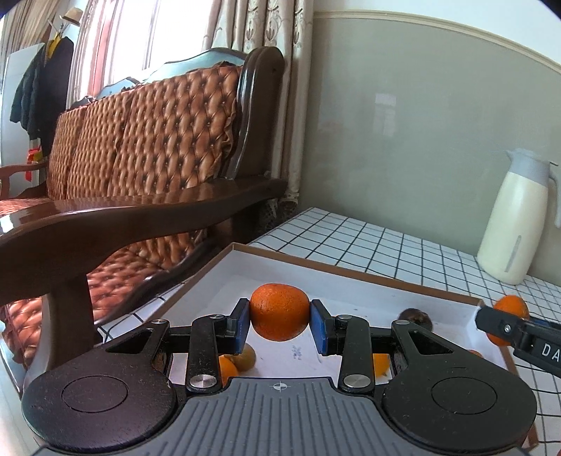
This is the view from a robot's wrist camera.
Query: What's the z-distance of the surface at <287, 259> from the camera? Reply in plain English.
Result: The depth is 12.3 inches.
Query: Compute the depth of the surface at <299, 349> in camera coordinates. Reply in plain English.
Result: About 9.3 inches.
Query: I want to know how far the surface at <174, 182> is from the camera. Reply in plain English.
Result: I'd estimate 23.0 inches.
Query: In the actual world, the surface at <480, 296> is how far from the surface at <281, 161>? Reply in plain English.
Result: 21.8 inches
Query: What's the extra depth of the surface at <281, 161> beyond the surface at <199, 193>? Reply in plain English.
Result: 8.8 inches more distance.
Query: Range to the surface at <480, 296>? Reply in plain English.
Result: About 13.6 inches from the camera.
